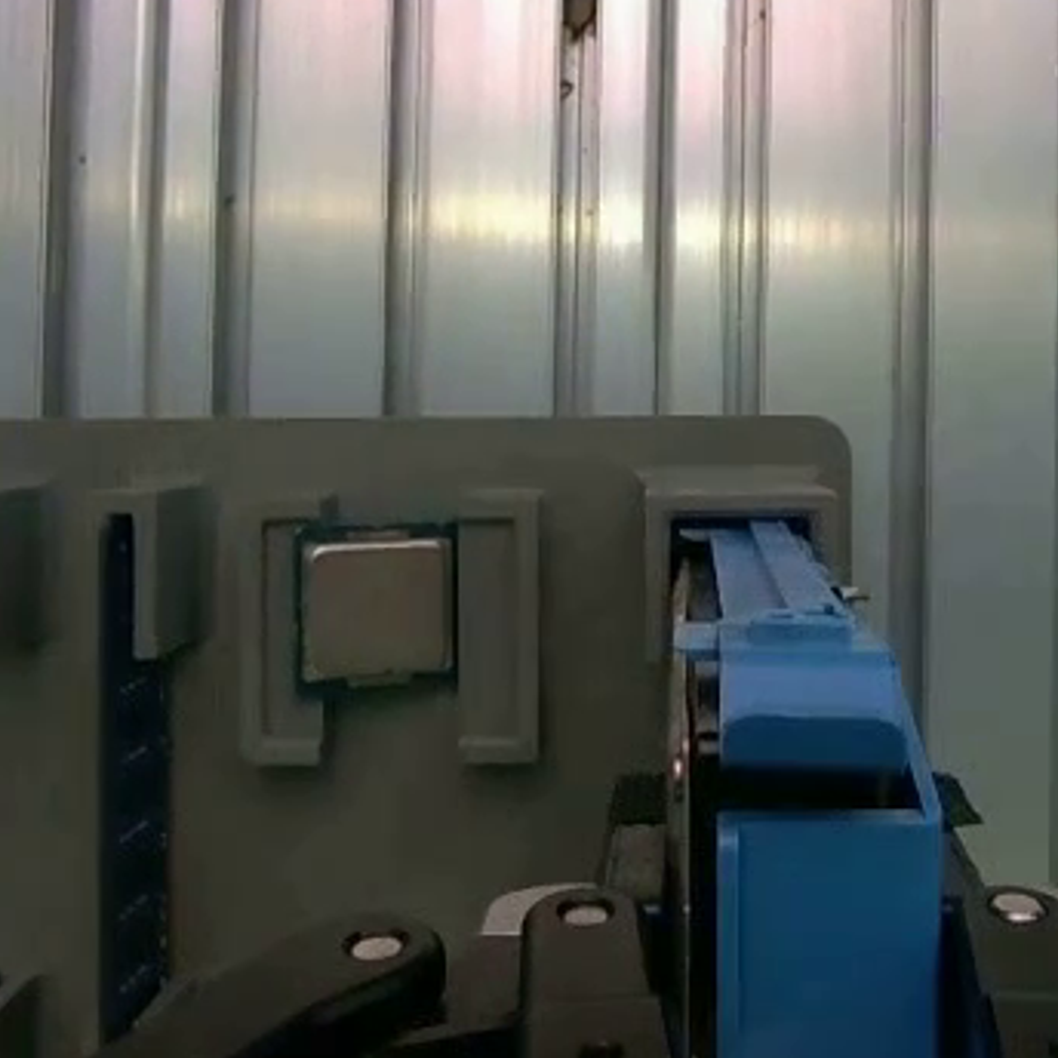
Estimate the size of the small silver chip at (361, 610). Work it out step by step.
Real span ≈ 3.2 cm
Edges: (302, 610), (450, 610)
Span in pixels = 450 - 302 = 148 px
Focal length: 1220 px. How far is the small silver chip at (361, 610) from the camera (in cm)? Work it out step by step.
Depth = focal length * real span / span in pixels = 1220 * 3.2 / 148 = 26.4 cm
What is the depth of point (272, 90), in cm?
28.7
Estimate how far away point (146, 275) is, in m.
0.286
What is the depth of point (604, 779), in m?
0.276
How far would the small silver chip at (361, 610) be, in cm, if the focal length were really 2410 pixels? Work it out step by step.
Depth = focal length * real span / span in pixels = 2410 * 3.2 / 148 = 52.1 cm
